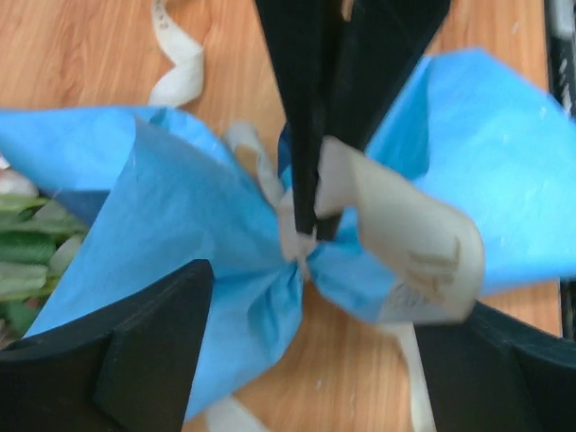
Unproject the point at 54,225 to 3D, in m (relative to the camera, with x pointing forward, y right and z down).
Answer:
(0.258, -0.144, 0.006)

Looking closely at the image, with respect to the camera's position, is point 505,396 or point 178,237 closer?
point 505,396

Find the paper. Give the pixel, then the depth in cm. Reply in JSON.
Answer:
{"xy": [184, 210], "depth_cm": 16.9}

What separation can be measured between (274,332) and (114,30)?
11.53 inches

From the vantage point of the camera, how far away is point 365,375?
242 millimetres

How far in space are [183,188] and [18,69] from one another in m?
0.293

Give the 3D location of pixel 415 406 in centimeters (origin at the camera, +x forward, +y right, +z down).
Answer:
(23.1, 7.4, 11.1)

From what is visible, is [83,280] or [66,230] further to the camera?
[66,230]

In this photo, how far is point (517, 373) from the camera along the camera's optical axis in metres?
0.068

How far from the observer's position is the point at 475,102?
0.207m

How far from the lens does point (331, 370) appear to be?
24.7 centimetres

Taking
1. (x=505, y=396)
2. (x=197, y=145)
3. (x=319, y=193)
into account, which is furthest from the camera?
(x=197, y=145)

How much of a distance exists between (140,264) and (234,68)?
0.672 feet

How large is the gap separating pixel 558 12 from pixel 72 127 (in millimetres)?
317

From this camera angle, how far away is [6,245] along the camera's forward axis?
25.1 centimetres

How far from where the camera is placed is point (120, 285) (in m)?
0.160

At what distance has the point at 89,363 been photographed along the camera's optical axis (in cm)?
7.2

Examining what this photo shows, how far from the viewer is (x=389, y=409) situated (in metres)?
0.234
